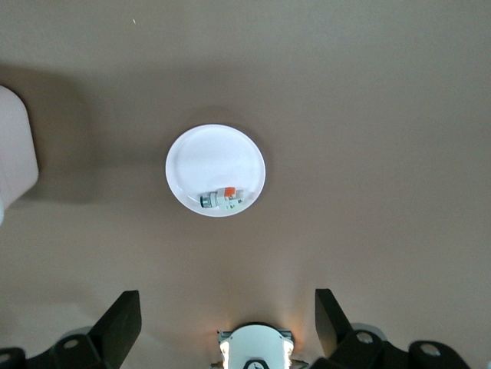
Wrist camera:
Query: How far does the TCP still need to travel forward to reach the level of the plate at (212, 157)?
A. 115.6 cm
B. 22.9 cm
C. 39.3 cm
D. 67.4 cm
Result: C
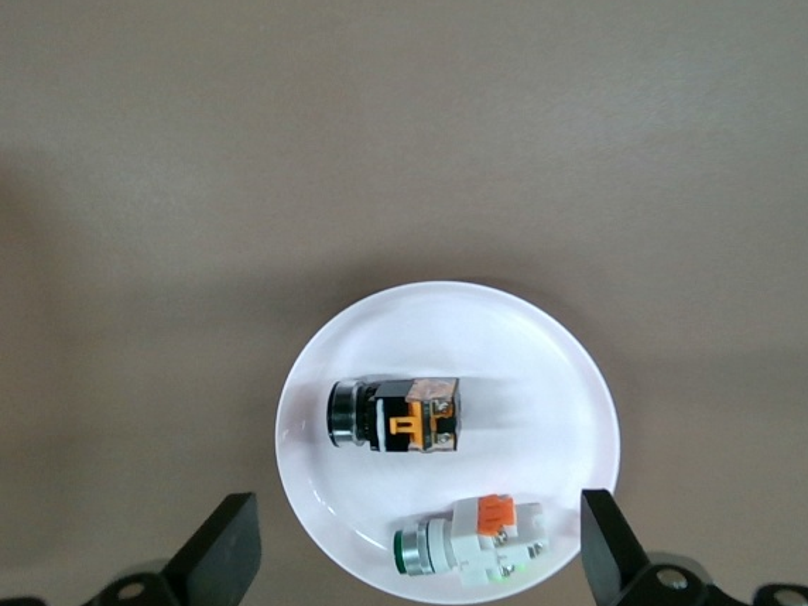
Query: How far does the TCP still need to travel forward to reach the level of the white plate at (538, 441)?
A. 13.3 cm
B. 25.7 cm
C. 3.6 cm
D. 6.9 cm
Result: A
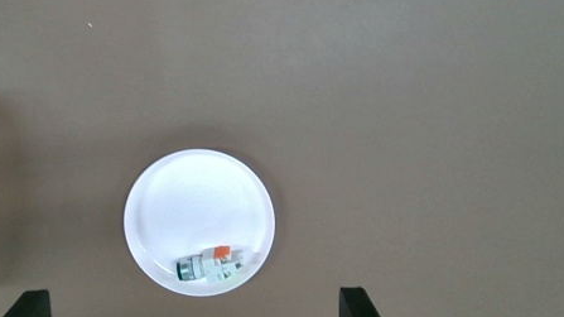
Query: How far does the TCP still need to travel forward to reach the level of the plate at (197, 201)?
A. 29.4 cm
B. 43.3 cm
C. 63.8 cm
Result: B
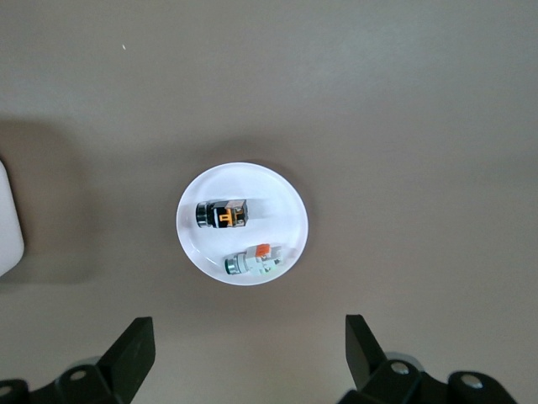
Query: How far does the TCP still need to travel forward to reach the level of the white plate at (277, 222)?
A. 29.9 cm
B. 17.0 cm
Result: A
